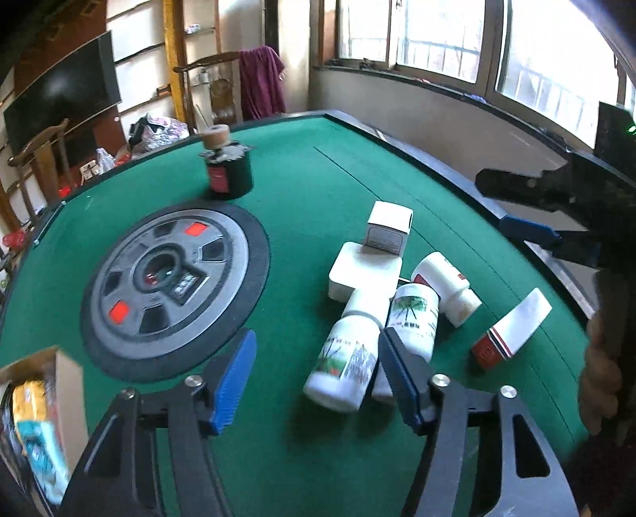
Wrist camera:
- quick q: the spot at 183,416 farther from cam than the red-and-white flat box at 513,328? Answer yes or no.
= No.
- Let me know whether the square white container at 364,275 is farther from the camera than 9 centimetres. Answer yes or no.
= Yes.
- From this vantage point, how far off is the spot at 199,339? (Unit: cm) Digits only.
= 16.3
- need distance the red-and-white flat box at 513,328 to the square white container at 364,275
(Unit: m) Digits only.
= 0.126
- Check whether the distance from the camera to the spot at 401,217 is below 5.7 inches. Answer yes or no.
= No.
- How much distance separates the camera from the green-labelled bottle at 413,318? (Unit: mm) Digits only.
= 141
